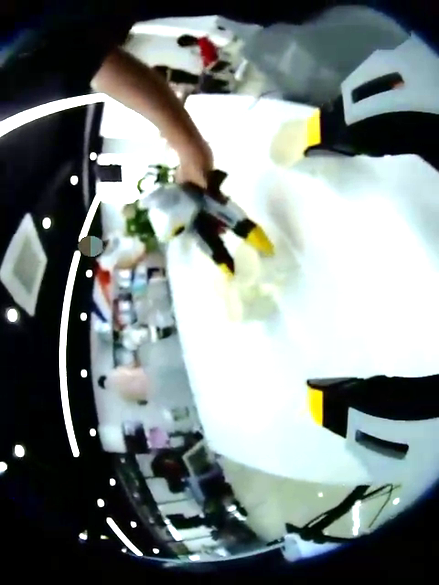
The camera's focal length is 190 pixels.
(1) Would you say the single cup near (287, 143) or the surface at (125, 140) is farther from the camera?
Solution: the surface at (125, 140)
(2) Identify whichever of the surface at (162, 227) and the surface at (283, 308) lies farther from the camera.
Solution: the surface at (283, 308)
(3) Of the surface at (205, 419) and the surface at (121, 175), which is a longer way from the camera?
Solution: the surface at (121, 175)
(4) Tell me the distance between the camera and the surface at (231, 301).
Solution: about 35.3 centimeters
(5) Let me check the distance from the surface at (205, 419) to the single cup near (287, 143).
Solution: about 106.5 centimeters
